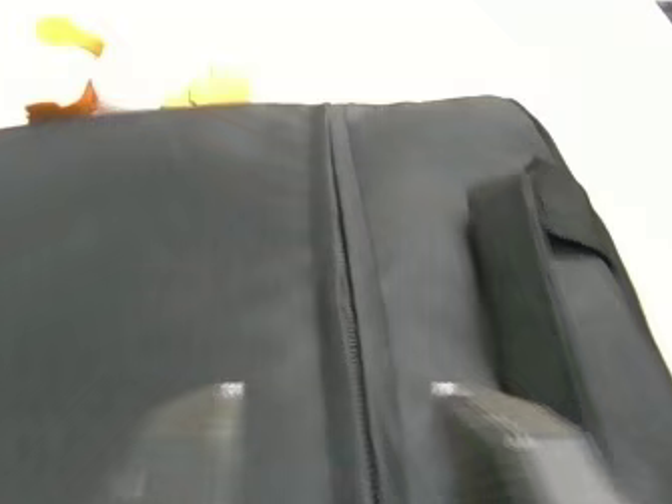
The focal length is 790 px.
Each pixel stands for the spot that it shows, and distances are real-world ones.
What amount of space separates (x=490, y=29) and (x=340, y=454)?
0.327 metres

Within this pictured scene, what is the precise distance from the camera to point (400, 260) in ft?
0.897

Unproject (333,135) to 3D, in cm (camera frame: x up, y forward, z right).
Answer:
(4.9, 34.8, -0.1)

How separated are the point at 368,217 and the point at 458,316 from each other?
0.201ft

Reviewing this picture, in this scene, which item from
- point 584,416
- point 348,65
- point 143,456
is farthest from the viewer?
point 348,65

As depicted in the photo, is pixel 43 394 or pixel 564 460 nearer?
pixel 564 460

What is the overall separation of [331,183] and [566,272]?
10.1 centimetres

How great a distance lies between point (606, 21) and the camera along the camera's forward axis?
0.466 meters

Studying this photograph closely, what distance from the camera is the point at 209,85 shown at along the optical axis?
0.396 m

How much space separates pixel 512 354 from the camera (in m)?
0.237

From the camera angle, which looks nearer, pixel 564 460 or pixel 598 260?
pixel 564 460

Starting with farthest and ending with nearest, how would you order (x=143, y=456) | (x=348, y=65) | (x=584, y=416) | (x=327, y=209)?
1. (x=348, y=65)
2. (x=327, y=209)
3. (x=584, y=416)
4. (x=143, y=456)

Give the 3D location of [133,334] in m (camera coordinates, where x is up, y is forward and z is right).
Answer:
(-0.027, 0.253, -0.066)

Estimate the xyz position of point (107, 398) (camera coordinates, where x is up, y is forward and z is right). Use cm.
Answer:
(-4.4, 22.9, -6.8)

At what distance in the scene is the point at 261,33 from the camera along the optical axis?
49.7 cm

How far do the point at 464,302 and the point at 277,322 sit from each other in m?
0.059

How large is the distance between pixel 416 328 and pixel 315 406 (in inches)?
1.68

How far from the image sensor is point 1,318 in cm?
26.6

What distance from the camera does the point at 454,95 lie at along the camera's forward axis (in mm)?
405

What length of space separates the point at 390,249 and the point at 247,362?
7.0 cm

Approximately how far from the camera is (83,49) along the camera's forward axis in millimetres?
426

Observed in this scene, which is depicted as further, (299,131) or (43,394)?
(299,131)

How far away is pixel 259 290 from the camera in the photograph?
266 mm
